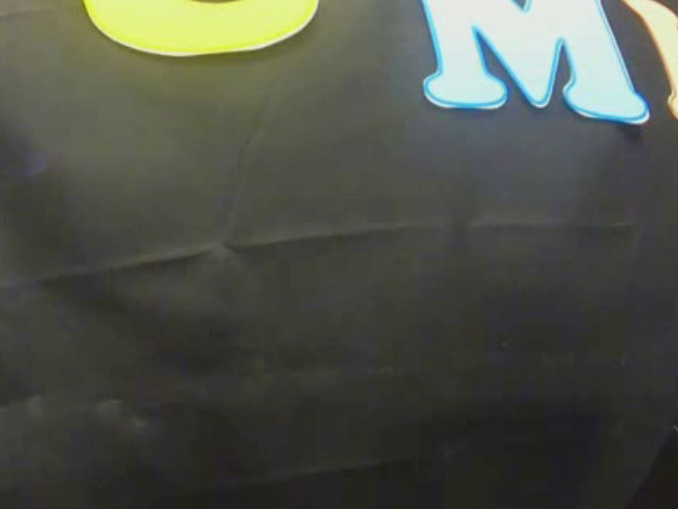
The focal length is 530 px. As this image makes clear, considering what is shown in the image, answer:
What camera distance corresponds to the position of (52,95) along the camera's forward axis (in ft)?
1.74

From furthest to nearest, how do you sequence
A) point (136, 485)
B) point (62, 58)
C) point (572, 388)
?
point (572, 388) > point (136, 485) > point (62, 58)

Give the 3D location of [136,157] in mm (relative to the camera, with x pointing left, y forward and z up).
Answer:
(224, 580, 139)

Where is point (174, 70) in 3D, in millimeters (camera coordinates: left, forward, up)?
(170, 581, 261)

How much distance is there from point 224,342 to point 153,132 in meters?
0.31

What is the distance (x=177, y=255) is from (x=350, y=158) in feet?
0.83

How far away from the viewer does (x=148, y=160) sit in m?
0.59

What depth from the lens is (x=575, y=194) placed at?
0.71 metres

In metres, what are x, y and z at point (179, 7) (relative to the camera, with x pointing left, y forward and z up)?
(0.153, 0.566, 0.358)

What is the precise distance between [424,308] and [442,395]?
0.15 m

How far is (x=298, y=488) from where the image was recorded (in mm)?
709

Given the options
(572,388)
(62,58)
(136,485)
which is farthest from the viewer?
(572,388)

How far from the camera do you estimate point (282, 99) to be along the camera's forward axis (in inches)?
24.49

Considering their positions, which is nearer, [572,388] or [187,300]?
[187,300]

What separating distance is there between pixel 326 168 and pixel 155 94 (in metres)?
0.22

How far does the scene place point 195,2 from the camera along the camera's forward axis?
1.874 feet

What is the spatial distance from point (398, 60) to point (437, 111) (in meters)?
0.09

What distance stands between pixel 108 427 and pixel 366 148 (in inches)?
20.92

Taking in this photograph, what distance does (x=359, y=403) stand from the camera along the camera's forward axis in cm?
71.1

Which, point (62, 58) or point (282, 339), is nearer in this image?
point (62, 58)

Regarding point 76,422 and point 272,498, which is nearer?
point 76,422

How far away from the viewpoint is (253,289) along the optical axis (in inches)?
25.59

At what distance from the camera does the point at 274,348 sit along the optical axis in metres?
0.67
